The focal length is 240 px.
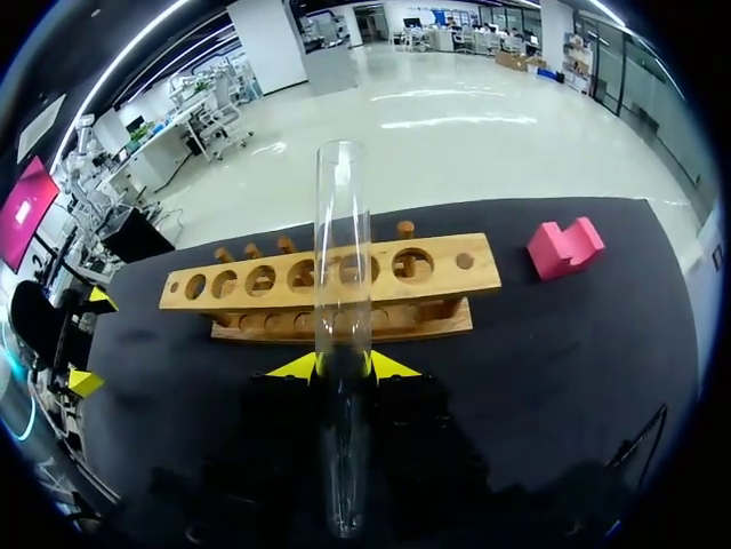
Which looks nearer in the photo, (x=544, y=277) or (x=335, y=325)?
(x=335, y=325)

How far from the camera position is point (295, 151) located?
2009mm

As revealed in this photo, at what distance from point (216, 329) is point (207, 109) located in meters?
3.43

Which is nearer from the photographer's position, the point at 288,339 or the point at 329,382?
the point at 329,382

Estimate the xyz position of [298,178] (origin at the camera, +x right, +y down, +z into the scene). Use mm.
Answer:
(-396, -667, 1738)

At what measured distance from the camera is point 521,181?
131.6 cm

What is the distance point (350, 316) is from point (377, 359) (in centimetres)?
2.4

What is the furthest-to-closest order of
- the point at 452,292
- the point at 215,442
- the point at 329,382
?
the point at 215,442 > the point at 452,292 > the point at 329,382

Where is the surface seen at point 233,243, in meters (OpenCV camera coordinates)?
(-0.152, -0.030, 0.288)

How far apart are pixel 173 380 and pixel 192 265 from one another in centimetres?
15.9

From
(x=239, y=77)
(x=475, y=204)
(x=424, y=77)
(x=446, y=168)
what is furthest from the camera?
(x=239, y=77)

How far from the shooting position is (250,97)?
12.060ft

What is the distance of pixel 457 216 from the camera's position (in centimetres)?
23.8

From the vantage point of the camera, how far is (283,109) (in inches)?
113.66

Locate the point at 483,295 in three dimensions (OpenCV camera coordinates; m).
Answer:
(0.116, 0.026, 0.186)

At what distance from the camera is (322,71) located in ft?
8.39

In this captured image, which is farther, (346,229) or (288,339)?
(288,339)

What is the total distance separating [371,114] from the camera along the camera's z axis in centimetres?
215.5

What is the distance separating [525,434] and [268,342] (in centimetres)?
23.4

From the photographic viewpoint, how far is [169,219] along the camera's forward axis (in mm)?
1972

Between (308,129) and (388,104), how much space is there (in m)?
0.95

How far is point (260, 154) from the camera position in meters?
2.15

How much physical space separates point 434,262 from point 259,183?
2011mm
